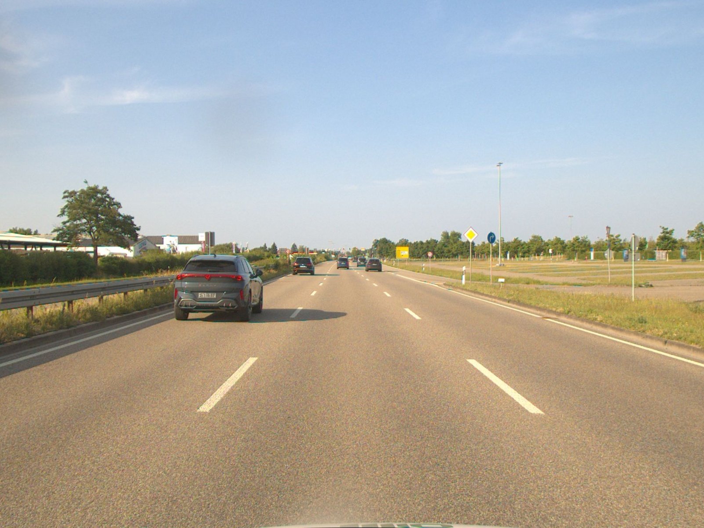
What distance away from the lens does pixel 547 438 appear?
20.5 feet

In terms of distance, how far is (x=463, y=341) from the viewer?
13477 millimetres

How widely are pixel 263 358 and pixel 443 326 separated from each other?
21.4 ft

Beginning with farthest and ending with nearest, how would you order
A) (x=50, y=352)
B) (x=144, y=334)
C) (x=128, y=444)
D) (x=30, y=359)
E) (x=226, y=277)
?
1. (x=226, y=277)
2. (x=144, y=334)
3. (x=50, y=352)
4. (x=30, y=359)
5. (x=128, y=444)

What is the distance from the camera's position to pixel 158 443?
578cm

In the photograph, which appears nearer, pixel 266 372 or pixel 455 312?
pixel 266 372

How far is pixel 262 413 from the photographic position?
700 centimetres

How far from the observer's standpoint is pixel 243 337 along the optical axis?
13.9 meters

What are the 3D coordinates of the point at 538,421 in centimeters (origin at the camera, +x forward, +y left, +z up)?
(670, -176, -142)

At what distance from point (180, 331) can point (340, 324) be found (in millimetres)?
3731

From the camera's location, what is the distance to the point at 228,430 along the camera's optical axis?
6369mm

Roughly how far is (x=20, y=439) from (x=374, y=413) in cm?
320

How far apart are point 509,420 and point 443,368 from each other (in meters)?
3.47

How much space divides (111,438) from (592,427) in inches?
170

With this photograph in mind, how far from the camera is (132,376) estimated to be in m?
9.32

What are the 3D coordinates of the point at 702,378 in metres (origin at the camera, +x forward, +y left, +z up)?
(9.51, -4.71, -1.46)

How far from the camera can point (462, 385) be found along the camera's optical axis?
873 cm

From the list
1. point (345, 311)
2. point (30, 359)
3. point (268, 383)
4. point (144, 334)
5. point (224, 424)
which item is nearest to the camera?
point (224, 424)

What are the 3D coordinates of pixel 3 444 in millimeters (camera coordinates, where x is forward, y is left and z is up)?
(5830, 2841, -1402)

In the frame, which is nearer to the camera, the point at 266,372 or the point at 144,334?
the point at 266,372

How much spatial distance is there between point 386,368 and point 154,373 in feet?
10.4

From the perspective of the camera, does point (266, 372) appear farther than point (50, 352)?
No

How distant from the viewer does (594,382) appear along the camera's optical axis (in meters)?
9.10
